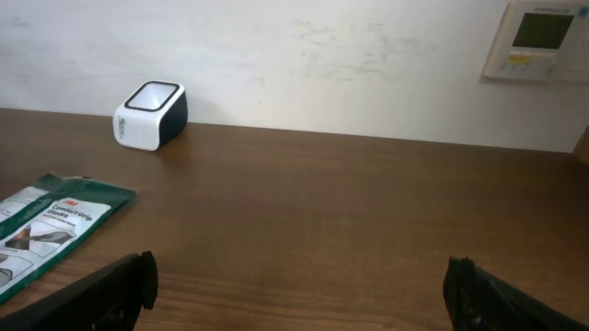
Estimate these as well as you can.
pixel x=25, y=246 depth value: 29.5 centimeters
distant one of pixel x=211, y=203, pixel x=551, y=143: Pixel x=551, y=143
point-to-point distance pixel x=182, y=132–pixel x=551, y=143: 75.6 centimeters
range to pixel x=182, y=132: 58.7 centimeters
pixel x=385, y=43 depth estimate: 54.0 centimeters
